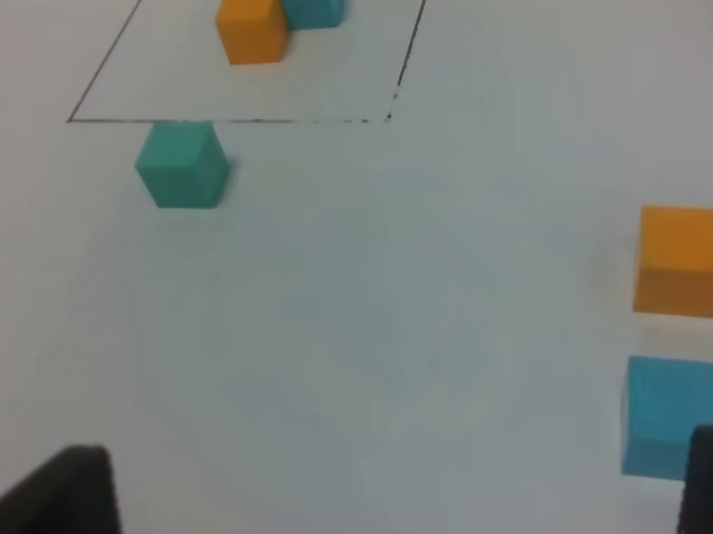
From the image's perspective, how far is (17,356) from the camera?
43.3 cm

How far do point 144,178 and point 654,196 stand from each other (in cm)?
29.2

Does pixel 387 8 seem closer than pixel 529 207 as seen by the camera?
No

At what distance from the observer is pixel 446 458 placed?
0.360 metres

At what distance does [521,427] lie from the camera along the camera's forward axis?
36.5 centimetres

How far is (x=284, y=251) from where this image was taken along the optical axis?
1.489 feet

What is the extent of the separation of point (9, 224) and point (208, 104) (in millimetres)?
150

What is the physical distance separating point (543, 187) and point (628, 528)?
19.9 centimetres

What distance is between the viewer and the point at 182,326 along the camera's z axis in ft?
1.411

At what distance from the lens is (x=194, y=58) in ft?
1.923

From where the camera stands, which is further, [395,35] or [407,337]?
[395,35]

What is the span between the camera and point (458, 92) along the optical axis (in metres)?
0.520

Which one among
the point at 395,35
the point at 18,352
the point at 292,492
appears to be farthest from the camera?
the point at 395,35

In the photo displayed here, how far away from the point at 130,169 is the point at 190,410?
0.192 meters

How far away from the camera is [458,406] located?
0.376m

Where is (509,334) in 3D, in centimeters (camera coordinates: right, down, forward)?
(7.6, 3.4, 39.7)

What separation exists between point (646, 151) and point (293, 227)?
20.9 centimetres

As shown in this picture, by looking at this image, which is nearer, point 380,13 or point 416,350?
point 416,350

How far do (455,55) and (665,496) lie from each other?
0.324 m

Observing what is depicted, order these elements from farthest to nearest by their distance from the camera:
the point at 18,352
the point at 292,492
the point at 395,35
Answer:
1. the point at 395,35
2. the point at 18,352
3. the point at 292,492

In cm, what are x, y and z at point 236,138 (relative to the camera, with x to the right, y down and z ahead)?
(-7.9, -8.4, 52.3)

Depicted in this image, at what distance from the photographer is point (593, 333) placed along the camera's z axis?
0.391 metres

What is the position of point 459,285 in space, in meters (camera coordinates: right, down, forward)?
(0.055, 0.010, 0.421)
